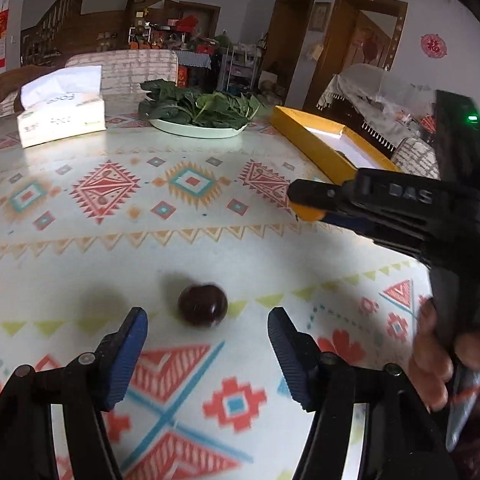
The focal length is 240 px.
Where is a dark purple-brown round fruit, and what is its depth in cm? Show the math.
Pixel: (203, 305)
Edge pixels: (178, 305), (227, 305)
Span in the image = 227 − 178 = 49 px
Physical span ≈ 2.9 cm
Depth = focal length × physical span ÷ span in the image = 240 × 2.9 ÷ 49 = 14.2 cm
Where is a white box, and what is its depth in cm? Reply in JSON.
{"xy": [73, 114], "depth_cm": 25.9}
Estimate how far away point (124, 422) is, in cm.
9.5
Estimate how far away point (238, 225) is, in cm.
20.8
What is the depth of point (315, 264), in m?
0.193
